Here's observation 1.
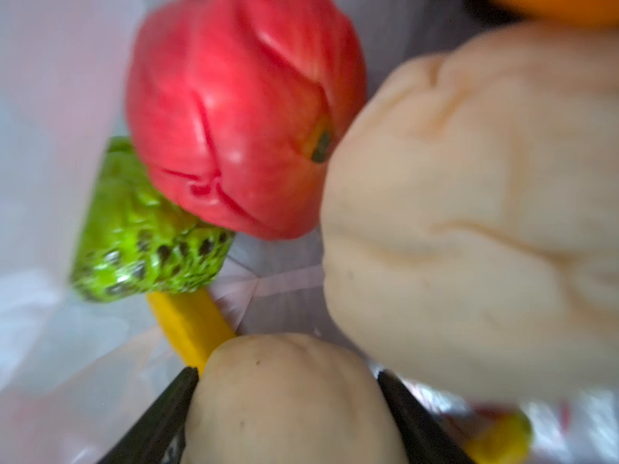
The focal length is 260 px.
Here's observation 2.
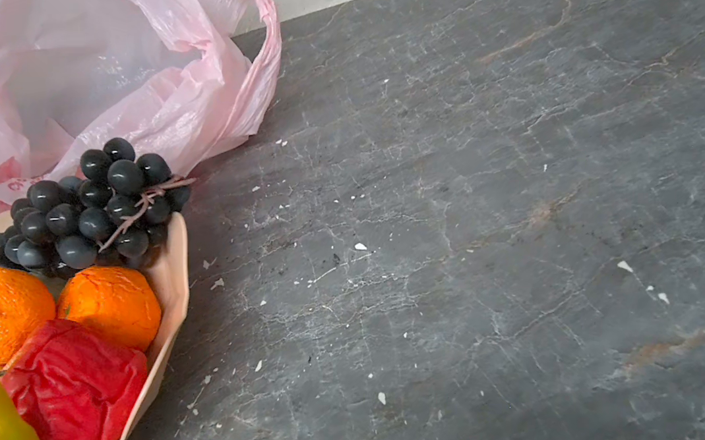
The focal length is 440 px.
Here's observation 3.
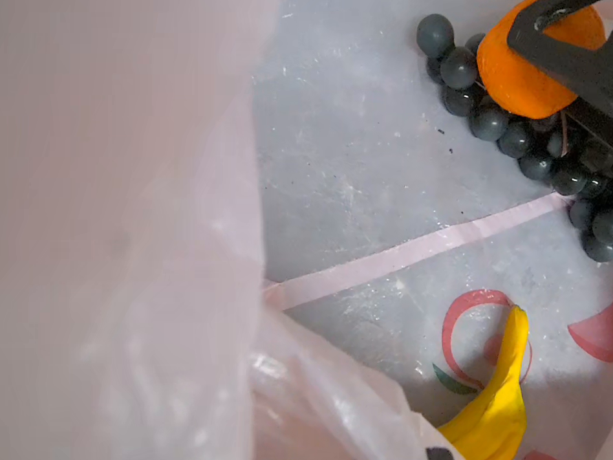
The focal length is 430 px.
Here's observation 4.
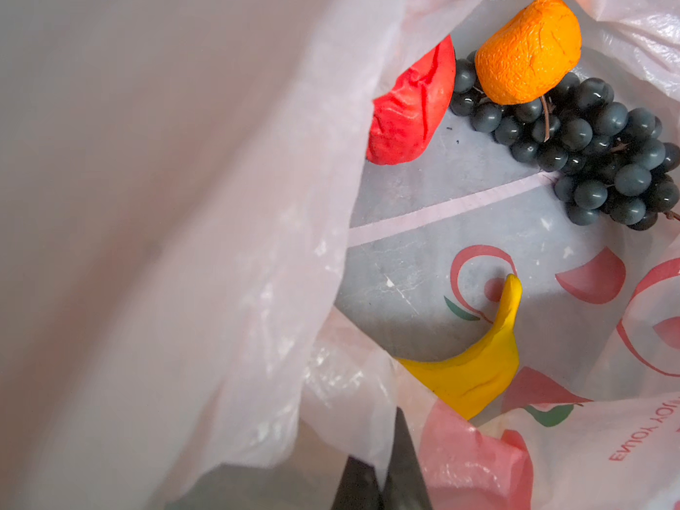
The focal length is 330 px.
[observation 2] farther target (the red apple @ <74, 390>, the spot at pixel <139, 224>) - The spot at pixel <139, 224>.
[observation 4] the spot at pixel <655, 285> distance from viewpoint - 16.4 cm.
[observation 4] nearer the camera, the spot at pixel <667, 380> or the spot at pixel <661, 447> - The spot at pixel <661, 447>.
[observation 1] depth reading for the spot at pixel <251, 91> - 5.1 cm.
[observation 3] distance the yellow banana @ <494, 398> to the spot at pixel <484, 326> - 3.5 cm.
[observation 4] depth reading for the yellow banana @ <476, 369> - 15.8 cm.
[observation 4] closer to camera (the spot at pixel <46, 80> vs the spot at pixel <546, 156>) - The spot at pixel <46, 80>.
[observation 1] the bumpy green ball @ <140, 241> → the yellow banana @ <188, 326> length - 6.5 cm.
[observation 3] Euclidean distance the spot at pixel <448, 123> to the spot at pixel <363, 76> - 5.0 cm.
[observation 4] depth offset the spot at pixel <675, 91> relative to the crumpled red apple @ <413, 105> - 2.2 cm.
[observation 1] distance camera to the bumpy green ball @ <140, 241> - 8.6 cm.
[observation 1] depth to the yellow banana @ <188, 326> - 13.4 cm.
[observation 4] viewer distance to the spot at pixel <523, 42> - 15.9 cm.
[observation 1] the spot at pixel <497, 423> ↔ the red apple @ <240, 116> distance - 12.2 cm.
